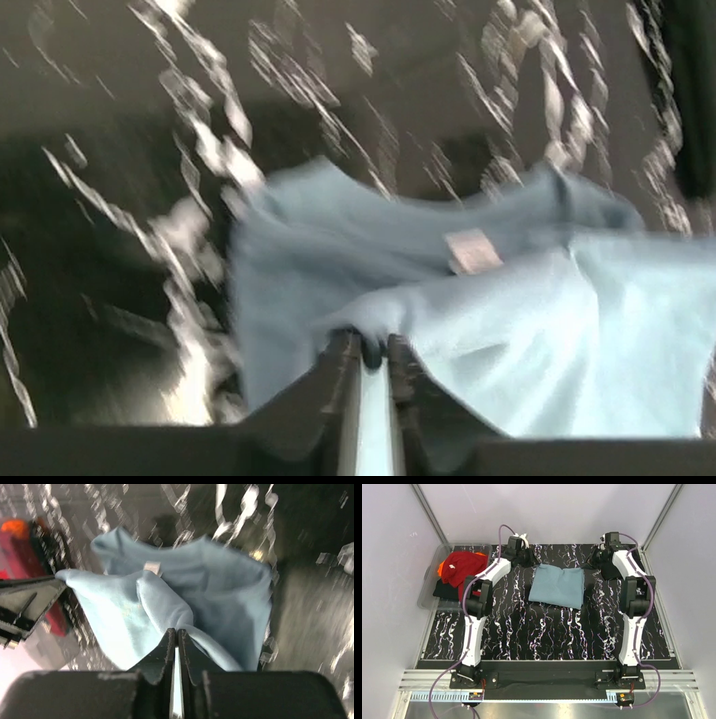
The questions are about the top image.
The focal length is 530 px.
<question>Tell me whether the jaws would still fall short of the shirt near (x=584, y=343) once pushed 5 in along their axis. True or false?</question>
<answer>False</answer>
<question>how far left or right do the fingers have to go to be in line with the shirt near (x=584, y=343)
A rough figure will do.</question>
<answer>4 in to the right to line up with the shirt near (x=584, y=343).</answer>
